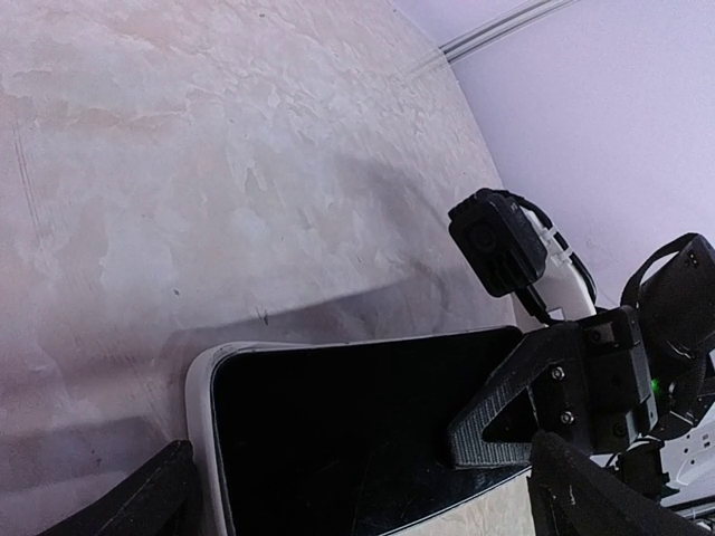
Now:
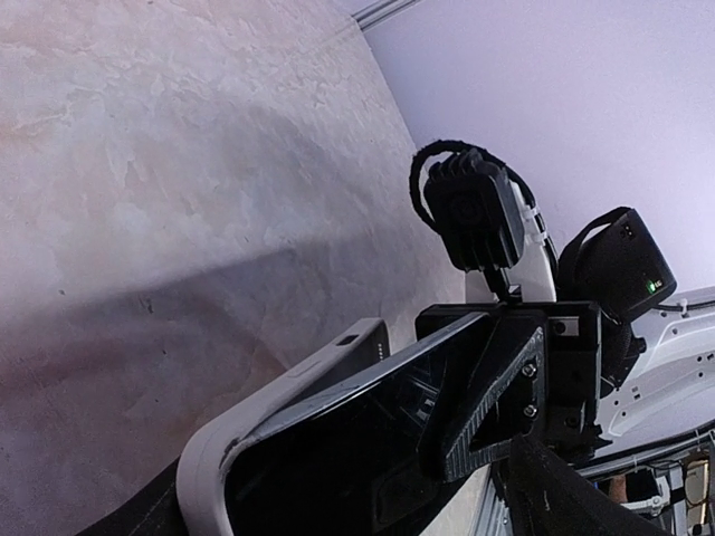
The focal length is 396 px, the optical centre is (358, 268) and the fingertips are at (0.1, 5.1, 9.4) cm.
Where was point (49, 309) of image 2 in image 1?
[161, 308]
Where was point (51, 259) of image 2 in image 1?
[167, 255]
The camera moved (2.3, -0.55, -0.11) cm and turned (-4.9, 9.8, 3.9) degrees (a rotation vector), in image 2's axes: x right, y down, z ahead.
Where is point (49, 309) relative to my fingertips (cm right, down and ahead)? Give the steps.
In image 1: (161, 308)
Lens distortion: too large to triangulate
Depth by eye: about 10.1 cm
Right of the camera: about -10.1 cm
Down from the camera: about 1.3 cm
From the fingertips = (right, down, depth) - fingertips = (-10.1, 1.3, 10.1) - (0.1, 5.1, 9.4) = (-10.2, -3.8, 0.7) cm
Is that point where the fingertips would close? no
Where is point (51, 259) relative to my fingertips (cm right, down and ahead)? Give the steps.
In image 1: (167, 255)
Lens distortion: too large to triangulate
Depth by eye: about 10.6 cm
Right of the camera: about -10.4 cm
Down from the camera: about -0.3 cm
From the fingertips = (right, down, depth) - fingertips = (-10.4, -0.3, 10.6) - (0.1, 5.1, 9.4) = (-10.5, -5.4, 1.2) cm
Is that point where the fingertips would close? no
